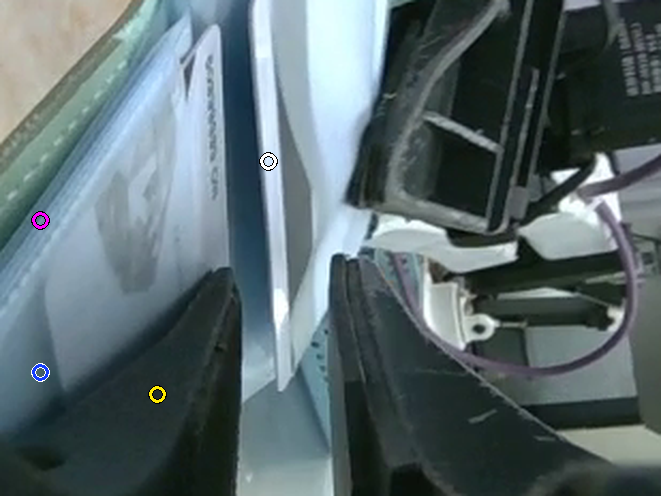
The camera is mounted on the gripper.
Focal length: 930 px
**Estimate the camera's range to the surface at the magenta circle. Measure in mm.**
100 mm.

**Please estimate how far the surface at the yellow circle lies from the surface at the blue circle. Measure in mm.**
17 mm.

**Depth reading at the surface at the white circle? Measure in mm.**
148 mm.

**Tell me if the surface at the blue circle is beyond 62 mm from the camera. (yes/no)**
Yes.

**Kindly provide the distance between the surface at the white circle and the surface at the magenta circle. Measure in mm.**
54 mm.

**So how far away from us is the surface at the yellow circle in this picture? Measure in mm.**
92 mm.

